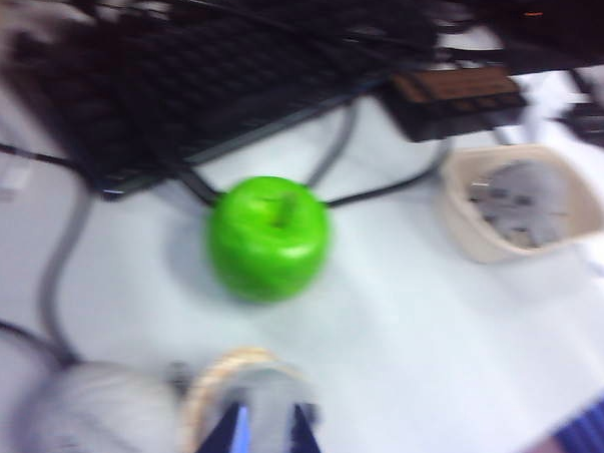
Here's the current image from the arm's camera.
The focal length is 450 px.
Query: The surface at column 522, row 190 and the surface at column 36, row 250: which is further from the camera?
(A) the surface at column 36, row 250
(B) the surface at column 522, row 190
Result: B
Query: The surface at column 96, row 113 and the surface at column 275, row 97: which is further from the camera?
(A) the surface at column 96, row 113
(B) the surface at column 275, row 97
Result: B
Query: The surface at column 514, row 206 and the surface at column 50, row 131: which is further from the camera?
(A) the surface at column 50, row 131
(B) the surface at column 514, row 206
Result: B
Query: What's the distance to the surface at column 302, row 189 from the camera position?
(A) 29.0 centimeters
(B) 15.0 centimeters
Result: A
